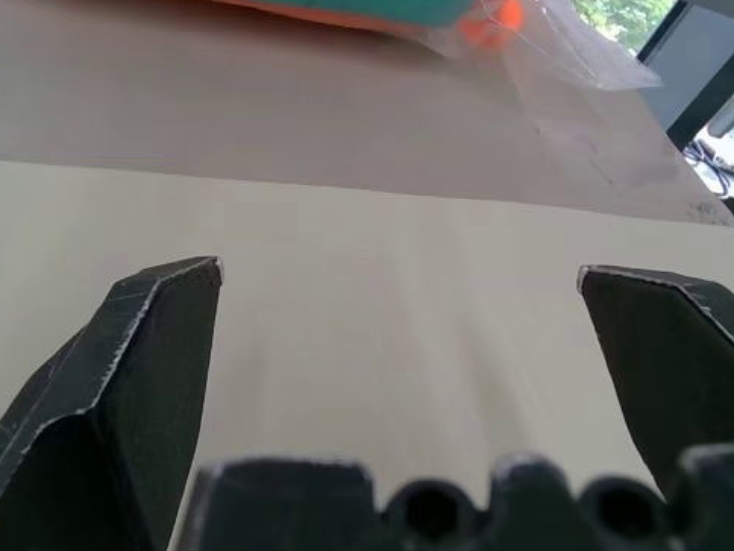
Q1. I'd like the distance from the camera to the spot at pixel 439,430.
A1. 0.150 meters

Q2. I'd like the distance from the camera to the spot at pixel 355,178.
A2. 0.215 meters

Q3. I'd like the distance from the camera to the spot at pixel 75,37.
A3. 0.217 meters

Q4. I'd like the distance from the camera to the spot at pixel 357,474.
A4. 0.054 meters

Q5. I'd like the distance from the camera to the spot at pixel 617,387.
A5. 0.094 meters

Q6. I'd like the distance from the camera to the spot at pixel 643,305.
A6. 0.085 meters

